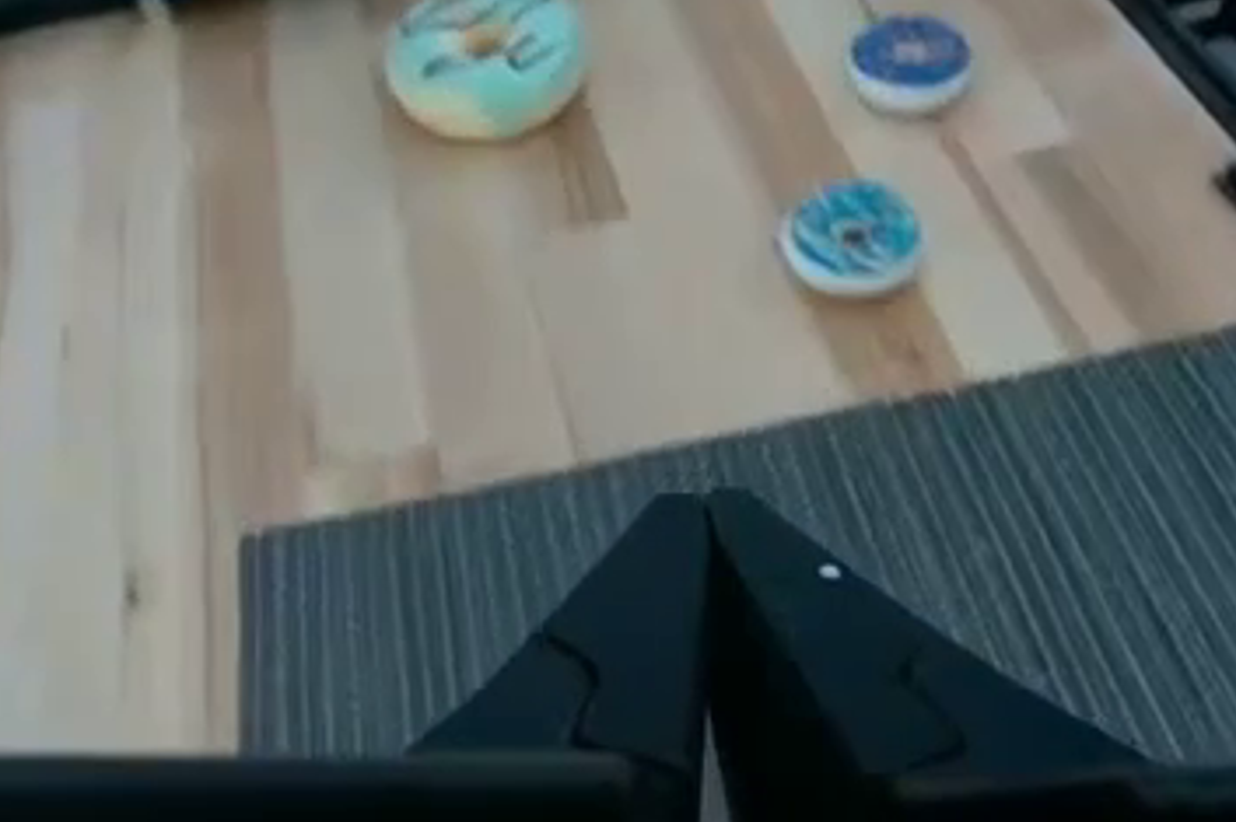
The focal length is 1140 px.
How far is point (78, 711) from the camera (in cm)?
33.2
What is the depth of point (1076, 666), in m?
0.313
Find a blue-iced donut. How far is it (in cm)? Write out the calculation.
Pixel: (852, 239)
Opposite edges: (779, 237), (919, 237)
Size in pixels = 919 - 779 = 140 px
Actual size ≈ 4.8 cm
Distance from the camera = focal length × actual size / size in pixels = 1140 × 4.8 / 140 = 39.1 cm
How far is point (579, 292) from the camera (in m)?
0.414
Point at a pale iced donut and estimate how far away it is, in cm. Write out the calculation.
Pixel: (484, 47)
Opposite edges: (386, 59), (582, 59)
Size in pixels = 582 - 386 = 196 px
Actual size ≈ 8.1 cm
Distance from the camera = focal length × actual size / size in pixels = 1140 × 8.1 / 196 = 47.1 cm
